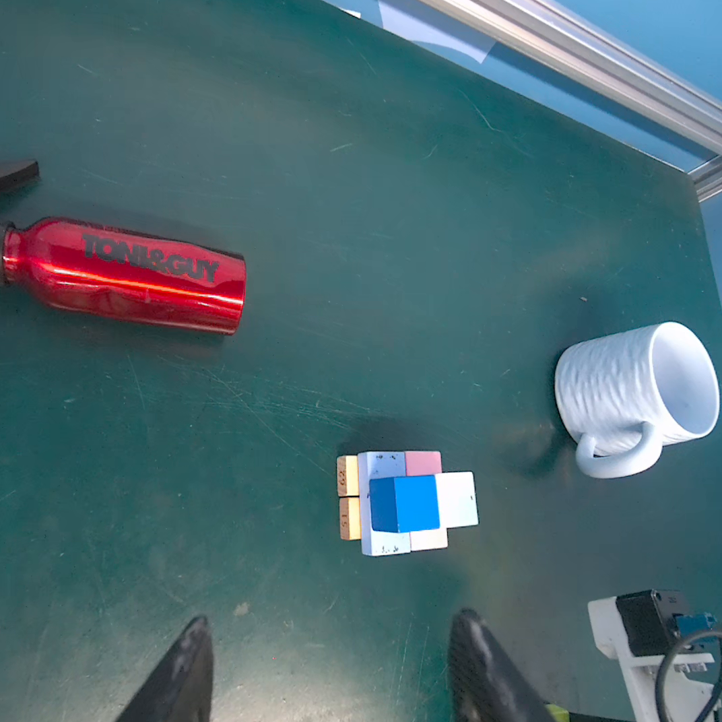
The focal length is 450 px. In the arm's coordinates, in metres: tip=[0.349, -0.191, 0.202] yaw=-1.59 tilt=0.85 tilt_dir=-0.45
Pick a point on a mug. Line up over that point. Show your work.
Mug: at (634, 380)
Where the gripper would land: (183, 560)
Error right in the image ≈ 0.316 m
Error up in the image ≈ 0.114 m
Image right, in the arm's axes = (cos(yaw), sin(yaw)) = (cos(-1.59), sin(-1.59)) = (-0.019, -1.000)
Image up, in the arm's axes = (-sin(yaw), cos(yaw)) = (1.000, -0.019)
Move = error right * image right + error up * image up = 0.316 * (-0.019, -1.000) + 0.114 * (1.000, -0.019) = (0.108, -0.318) m
New position = tip + move = (0.349, -0.191) + (0.108, -0.318) = (0.457, -0.509) m
Distance to move = sqrt(0.108^2 + (-0.318)^2) = 0.336 m
Already lined up (within 0.02 m)? 0.336 >= 0.02, so no
